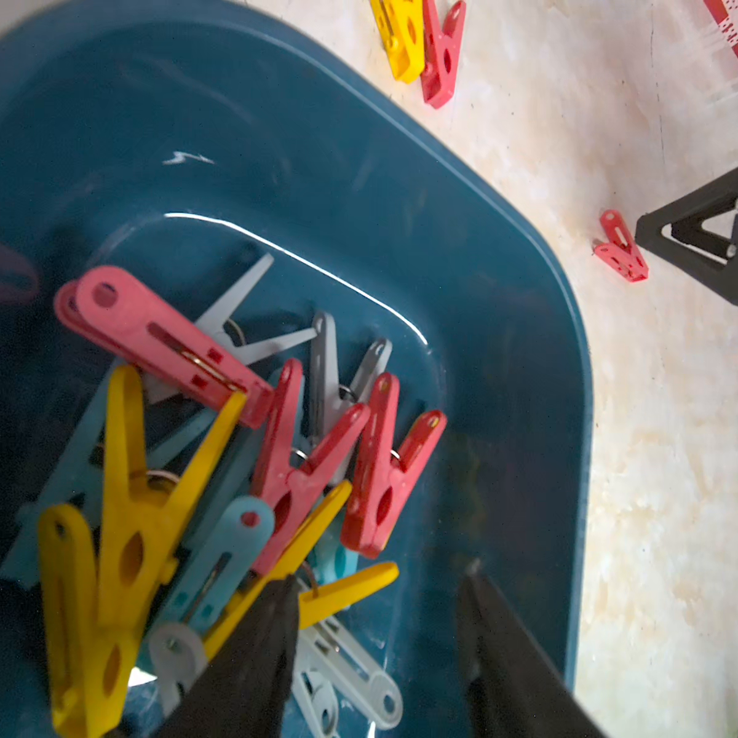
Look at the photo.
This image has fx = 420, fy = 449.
Judging sizes from this photo as if everything were the same distance away, would you overestimate or underestimate the size of the pink-red clothespin at (617, 252) relative to the red clothespin at (383, 480)?
underestimate

If the pink-red clothespin at (617, 252) were slid straight up to the top edge of the photo, would it still be in the right half?
yes

To move the pink-red clothespin at (617, 252) off the picture by the shortest route, should it be slid left or right?
right

Working up from the photo's lower edge, would the yellow clothespin at (408, 29) be met sooner than the pink-red clothespin at (617, 252)?
no

Sorting the yellow clothespin at (408, 29) and the pink-red clothespin at (617, 252) by pixel row counted from the top, smallest first, which ends up first in the list: the pink-red clothespin at (617, 252) or the yellow clothespin at (408, 29)?
the yellow clothespin

